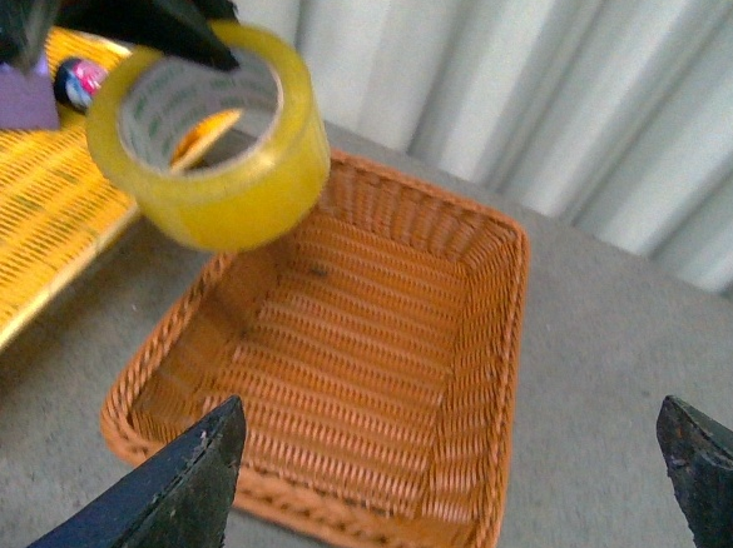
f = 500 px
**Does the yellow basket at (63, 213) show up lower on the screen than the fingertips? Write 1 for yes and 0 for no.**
0.

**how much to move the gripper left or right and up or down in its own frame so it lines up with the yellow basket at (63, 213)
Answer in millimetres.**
In the tool frame, pointing the fingers straight at the yellow basket at (63, 213) calls for a shift of 293 millimetres to the left and 77 millimetres down.

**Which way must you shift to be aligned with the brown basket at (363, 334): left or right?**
The brown basket at (363, 334)? left.

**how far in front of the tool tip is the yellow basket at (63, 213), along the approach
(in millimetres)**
Close to 318 millimetres.

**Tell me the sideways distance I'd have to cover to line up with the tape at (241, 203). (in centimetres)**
8.1 centimetres to the left to line up with the tape at (241, 203).

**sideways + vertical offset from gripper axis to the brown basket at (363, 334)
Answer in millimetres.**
In the gripper's own frame, pointing the fingers straight at the brown basket at (363, 334) calls for a shift of 41 millimetres to the left and 168 millimetres down.

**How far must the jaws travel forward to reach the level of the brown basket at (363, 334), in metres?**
That'd be 0.272 metres.

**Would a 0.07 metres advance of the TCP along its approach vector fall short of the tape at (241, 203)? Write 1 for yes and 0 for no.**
1

